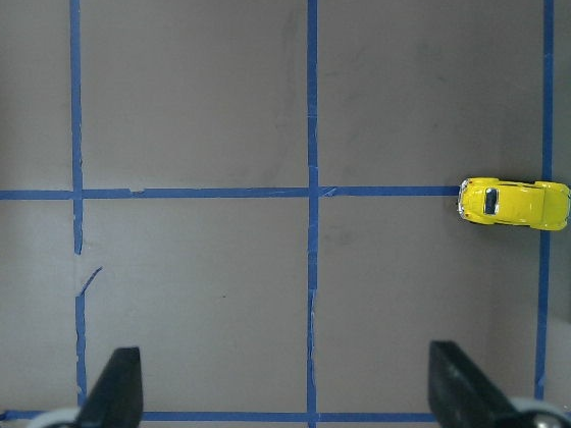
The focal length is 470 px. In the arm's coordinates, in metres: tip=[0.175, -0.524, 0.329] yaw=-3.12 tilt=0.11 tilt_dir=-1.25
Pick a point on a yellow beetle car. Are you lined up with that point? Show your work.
Yellow beetle car: at (487, 201)
Where the gripper would land: (270, 241)
Offset right in the picture ≈ 0.209 m
Offset up in the picture ≈ 0.041 m
Picture right, in the arm's axes = (cos(yaw), sin(yaw)) = (cos(-3.12), sin(-3.12)) = (-1.000, -0.022)
Picture up, in the arm's axes = (-sin(yaw), cos(yaw)) = (0.022, -1.000)
Move = offset right × picture right + offset up × picture up = 0.209 × (-1.000, -0.022) + 0.041 × (0.022, -1.000) = (-0.208, -0.046) m
Target = tip + move = (0.175, -0.524) + (-0.208, -0.046) = (-0.033, -0.570) m
Length of the move = √((-0.208)² + (-0.046)²) = 0.213 m
Lined up (within 0.02 m)? 0.213 ≥ 0.02, so no
